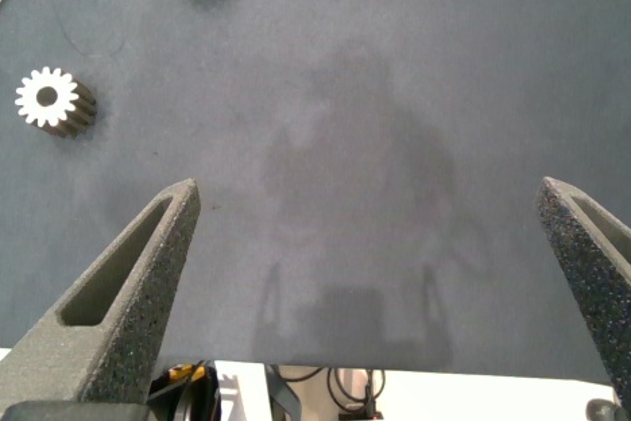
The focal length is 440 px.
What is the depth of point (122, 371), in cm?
7.7
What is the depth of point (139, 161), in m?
0.312
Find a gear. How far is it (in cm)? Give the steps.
Location: (57, 101)
Edge pixels: (43, 130), (68, 75)
Apparent span = √((68 − 43)² + (130 − 75)²) = 60 px
Real span ≈ 4.1 cm
Distance from the camera = focal length × real span / apparent span = 440 × 4.1 / 60 = 30.1 cm
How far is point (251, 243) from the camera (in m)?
0.304
